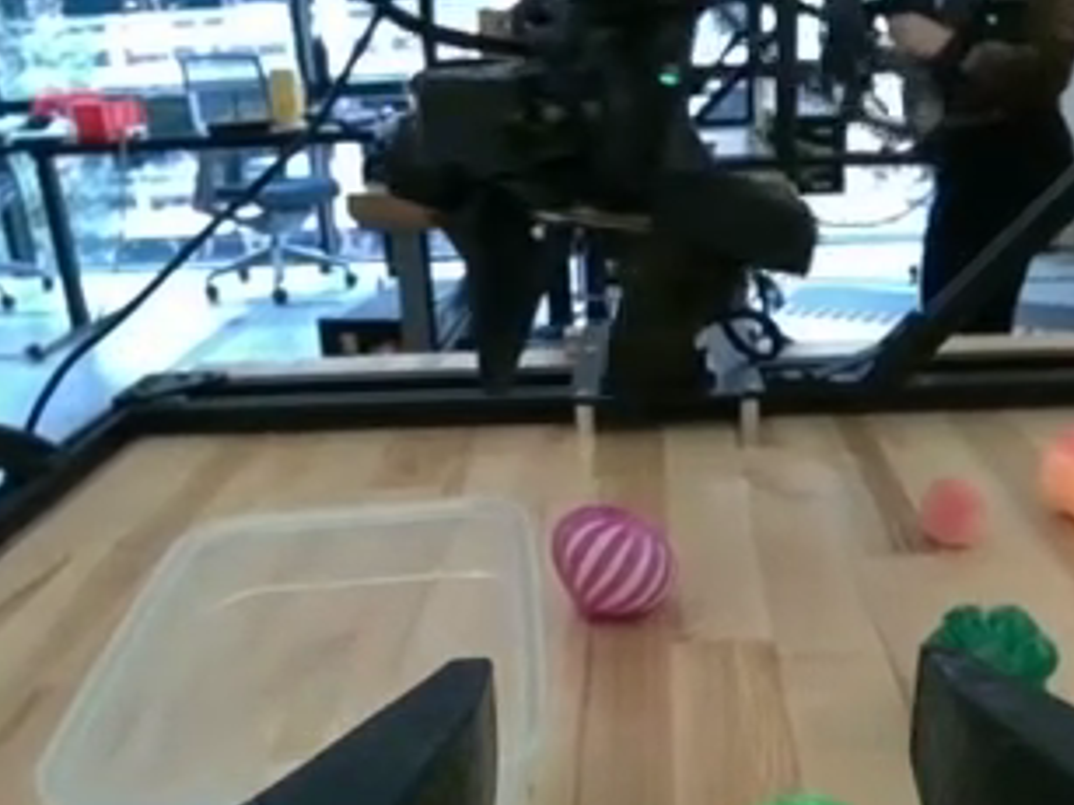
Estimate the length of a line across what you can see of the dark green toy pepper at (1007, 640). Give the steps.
Real size: about 3.9 cm
Opposite edges: (950, 617), (1057, 660)
Size in pixels = sqrt((1057 - 950)^2 + (660 - 617)^2) = 115 px
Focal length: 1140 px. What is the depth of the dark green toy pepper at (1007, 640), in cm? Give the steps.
Distance = focal length * real size / size in pixels = 1140 * 3.9 / 115 = 38.7 cm
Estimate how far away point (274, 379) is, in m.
0.834
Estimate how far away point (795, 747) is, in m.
0.412
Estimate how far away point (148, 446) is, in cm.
76.1
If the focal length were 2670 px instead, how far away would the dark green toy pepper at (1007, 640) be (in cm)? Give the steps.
Distance = focal length * real size / size in pixels = 2670 * 3.9 / 115 = 90.5 cm
